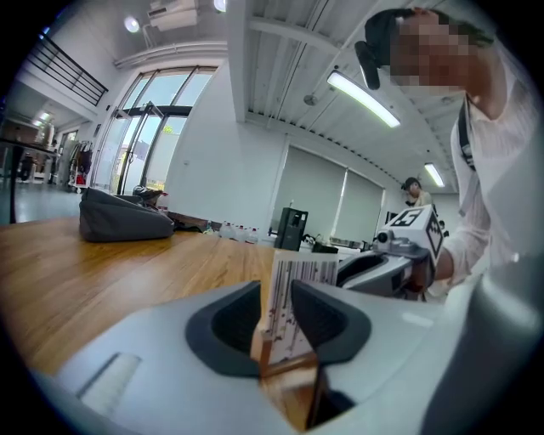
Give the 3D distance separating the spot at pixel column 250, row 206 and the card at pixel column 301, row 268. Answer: About 2.60 m.
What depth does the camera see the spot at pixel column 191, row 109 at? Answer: About 2.15 m.
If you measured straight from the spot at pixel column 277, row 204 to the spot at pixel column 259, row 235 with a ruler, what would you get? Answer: About 0.80 m.
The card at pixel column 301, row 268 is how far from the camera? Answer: About 0.14 m.
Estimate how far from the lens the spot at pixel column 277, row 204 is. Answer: About 2.86 m.
